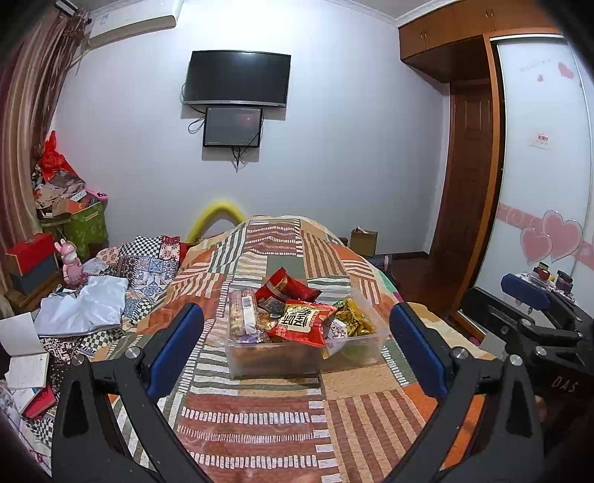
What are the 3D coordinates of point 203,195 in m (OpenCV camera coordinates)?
(-0.679, -0.320, 1.536)

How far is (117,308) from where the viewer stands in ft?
1.728

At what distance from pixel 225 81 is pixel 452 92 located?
88.28 inches

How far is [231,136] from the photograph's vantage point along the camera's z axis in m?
1.378

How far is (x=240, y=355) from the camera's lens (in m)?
0.283

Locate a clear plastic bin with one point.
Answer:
[274,354]

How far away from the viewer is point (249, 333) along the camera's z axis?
0.936 feet

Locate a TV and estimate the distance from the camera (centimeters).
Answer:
(237,77), 123.9 centimeters

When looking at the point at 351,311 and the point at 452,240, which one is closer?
the point at 351,311

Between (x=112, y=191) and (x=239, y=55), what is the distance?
4.506 ft

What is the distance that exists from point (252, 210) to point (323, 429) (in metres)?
1.577

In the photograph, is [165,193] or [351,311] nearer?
[351,311]

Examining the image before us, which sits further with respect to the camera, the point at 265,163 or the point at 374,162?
the point at 374,162

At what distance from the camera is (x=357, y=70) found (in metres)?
1.470

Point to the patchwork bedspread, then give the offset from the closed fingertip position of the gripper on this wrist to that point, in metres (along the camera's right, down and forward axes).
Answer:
(259, 420), offset (-0.048, 0.196, 0.092)

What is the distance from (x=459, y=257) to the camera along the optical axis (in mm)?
1788

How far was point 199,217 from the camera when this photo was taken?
1.577 metres

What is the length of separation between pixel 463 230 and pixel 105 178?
10.208 feet

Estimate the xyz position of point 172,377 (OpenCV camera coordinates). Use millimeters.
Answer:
(-51, 56, 70)

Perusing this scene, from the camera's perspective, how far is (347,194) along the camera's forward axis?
1834 mm
